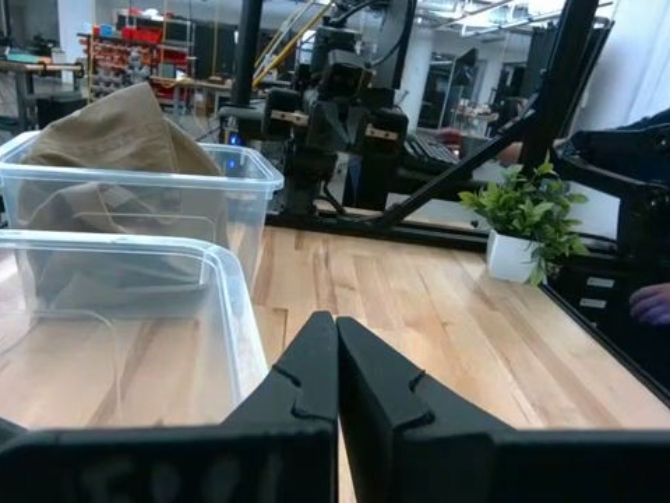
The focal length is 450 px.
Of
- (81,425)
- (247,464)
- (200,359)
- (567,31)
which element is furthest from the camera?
(567,31)

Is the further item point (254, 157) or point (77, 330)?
point (254, 157)

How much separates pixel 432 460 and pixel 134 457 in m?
0.032

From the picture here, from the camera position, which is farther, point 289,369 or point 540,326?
point 540,326

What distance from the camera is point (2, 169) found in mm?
348

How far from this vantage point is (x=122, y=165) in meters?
0.432

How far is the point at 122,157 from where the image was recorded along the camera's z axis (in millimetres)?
435

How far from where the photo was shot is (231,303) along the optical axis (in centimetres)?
20.1

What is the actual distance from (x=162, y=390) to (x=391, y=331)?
25.2 centimetres

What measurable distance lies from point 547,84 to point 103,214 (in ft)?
2.223

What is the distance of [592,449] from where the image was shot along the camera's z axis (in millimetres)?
38

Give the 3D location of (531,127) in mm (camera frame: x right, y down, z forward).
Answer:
(313, -198, 752)

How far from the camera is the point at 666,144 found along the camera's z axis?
2.742ft

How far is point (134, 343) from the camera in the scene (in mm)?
403

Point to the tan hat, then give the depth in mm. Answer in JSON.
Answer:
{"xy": [113, 140], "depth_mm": 436}

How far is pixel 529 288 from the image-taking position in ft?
2.255

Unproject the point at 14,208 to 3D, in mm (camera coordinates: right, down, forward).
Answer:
(-279, -37, 369)

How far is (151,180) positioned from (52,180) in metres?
0.082
